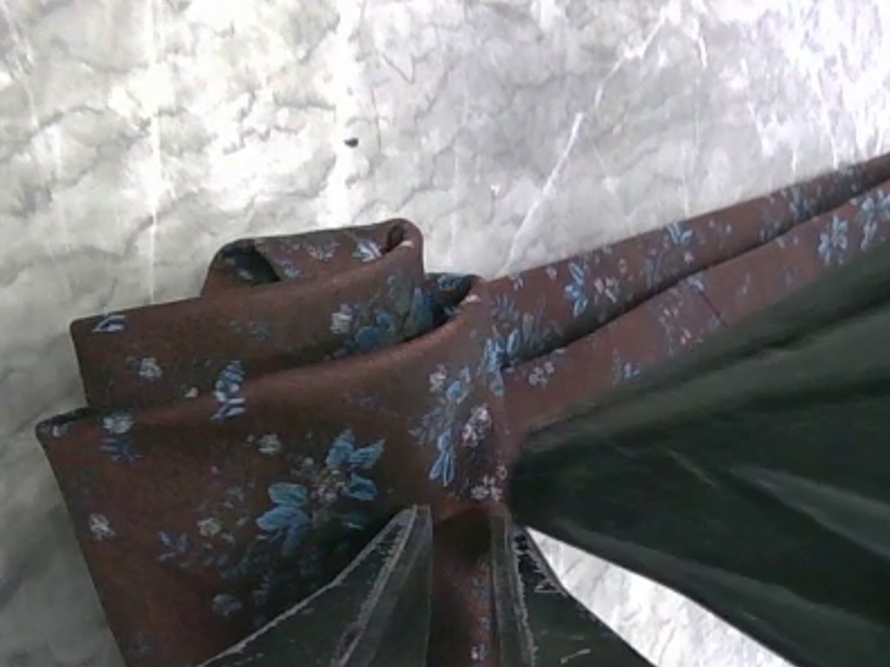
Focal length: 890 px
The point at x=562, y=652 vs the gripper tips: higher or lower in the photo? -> Lower
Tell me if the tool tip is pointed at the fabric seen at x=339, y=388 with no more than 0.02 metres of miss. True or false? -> False
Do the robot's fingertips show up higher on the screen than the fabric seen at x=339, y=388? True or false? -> False
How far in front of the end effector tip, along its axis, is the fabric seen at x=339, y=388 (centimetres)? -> Roughly 0.6 centimetres
